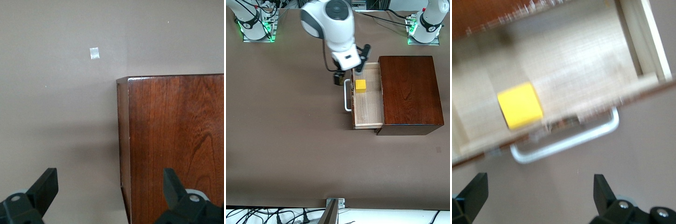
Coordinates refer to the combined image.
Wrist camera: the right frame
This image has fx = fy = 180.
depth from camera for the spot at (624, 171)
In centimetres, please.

43.2 centimetres.

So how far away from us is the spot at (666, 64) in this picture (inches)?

9.8 inches.

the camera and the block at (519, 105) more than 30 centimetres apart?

No.

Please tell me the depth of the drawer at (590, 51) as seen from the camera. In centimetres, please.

29.1 centimetres.

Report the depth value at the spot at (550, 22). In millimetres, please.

282 millimetres.

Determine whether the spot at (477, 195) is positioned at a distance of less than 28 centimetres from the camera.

Yes.

